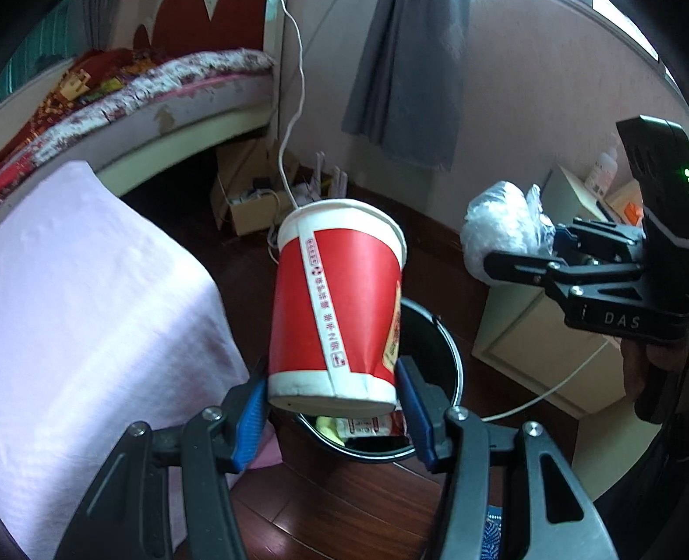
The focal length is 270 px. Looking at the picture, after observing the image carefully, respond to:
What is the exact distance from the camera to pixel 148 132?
0.465 m

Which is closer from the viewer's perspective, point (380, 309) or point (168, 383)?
point (380, 309)

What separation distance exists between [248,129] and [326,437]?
3.060ft

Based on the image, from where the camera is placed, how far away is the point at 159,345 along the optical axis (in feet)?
0.399

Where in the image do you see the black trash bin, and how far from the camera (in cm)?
(447,367), 34.3 cm

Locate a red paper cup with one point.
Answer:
(338,301)

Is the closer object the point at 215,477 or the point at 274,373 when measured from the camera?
the point at 215,477

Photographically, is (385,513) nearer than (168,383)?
No

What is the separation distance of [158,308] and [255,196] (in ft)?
2.411

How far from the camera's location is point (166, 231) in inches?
30.91

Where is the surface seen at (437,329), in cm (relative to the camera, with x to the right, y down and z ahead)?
(13.4, 7.0, 36.7)

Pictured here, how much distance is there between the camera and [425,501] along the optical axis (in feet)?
1.272

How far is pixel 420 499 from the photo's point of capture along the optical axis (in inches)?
15.35

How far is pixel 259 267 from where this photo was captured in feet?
2.392

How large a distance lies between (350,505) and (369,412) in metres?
0.463

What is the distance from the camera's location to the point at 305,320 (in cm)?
8.8

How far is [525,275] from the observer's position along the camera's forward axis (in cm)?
12.7

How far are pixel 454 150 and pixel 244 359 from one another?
0.680m

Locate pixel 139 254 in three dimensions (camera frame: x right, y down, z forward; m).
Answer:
(-0.135, -0.019, 0.140)
